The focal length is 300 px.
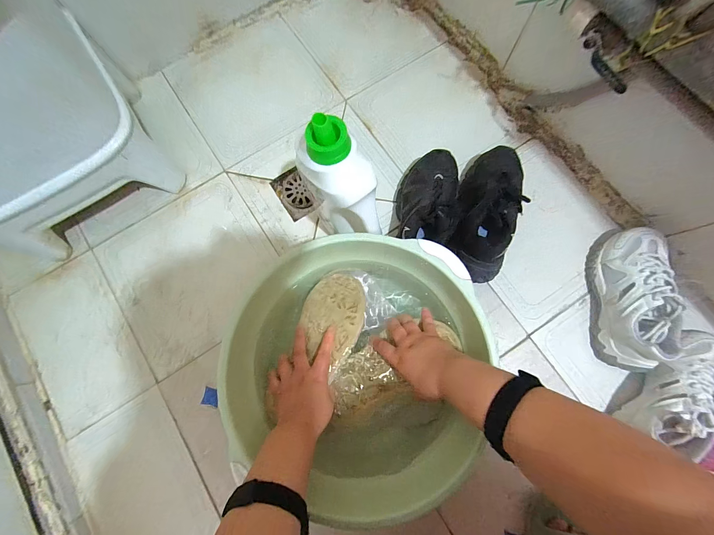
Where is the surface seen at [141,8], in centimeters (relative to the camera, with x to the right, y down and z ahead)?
(-43.2, -52.1, 60.5)

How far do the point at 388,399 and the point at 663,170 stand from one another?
1.904ft

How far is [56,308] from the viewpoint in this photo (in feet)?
1.89

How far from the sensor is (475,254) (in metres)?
0.51

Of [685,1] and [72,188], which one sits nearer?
[685,1]

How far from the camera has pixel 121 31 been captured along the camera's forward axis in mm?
601

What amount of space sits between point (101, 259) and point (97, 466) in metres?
0.36

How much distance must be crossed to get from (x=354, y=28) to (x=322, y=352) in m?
0.73

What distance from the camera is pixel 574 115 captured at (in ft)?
1.86

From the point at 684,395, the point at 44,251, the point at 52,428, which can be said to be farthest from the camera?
the point at 44,251

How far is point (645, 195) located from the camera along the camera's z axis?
0.54 meters

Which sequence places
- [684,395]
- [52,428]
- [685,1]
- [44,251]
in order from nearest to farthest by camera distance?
[685,1], [684,395], [52,428], [44,251]

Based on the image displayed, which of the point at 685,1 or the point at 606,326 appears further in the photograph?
the point at 606,326

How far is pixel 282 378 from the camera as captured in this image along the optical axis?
0.45 metres

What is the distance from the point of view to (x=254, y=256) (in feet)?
1.94

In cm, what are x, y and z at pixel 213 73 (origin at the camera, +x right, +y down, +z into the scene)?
(-32.5, -44.0, 68.3)

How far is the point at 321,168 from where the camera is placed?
0.38 metres

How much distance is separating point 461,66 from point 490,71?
63 mm

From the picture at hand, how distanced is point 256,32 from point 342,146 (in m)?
0.58

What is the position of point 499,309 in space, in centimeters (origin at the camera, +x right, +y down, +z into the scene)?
(26.2, 7.7, 55.5)

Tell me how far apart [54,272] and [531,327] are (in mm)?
912

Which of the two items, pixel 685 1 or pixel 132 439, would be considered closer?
pixel 685 1

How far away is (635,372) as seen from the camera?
514mm
